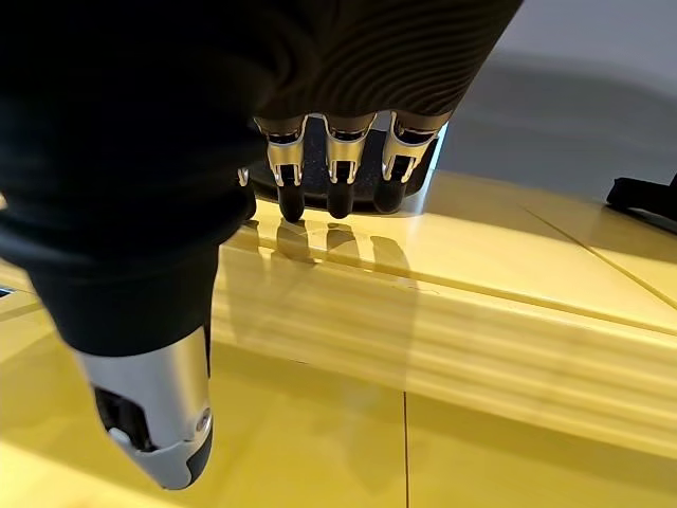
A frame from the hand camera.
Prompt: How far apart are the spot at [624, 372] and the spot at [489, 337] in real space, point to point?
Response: About 1.7 inches.

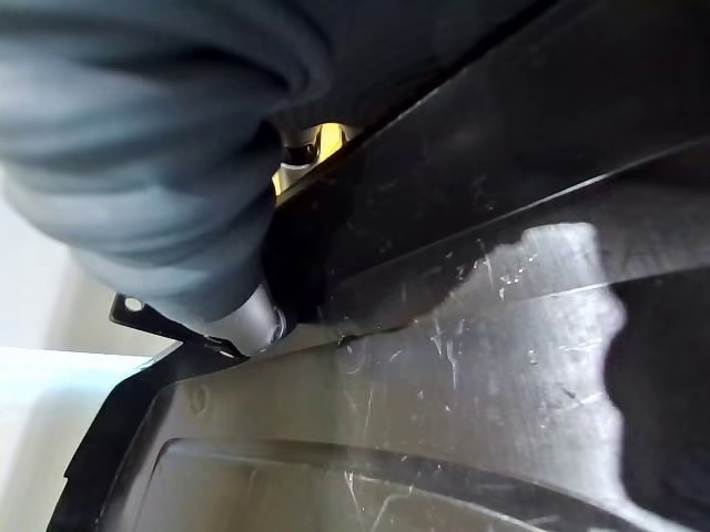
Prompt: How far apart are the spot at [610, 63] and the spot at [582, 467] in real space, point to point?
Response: About 3.7 inches.

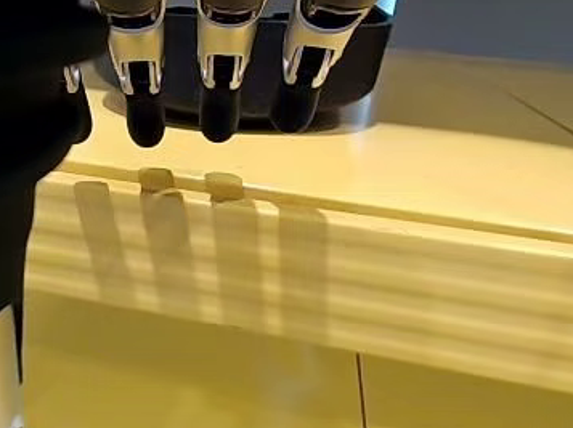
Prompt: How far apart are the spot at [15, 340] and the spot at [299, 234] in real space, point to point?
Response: About 4.0 inches.

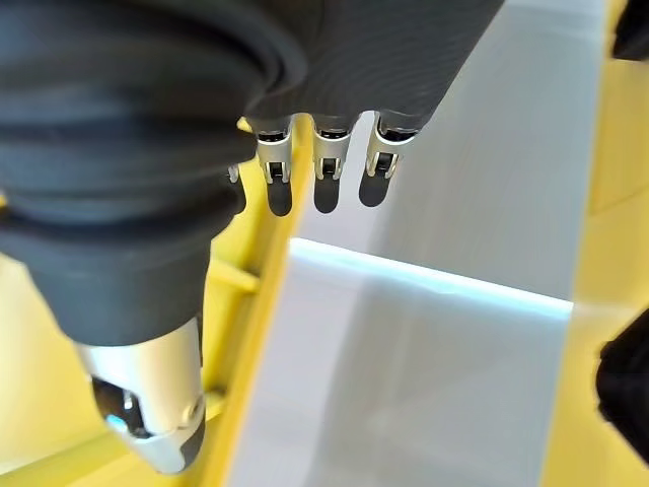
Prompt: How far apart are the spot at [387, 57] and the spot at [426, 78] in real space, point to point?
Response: About 0.6 inches.

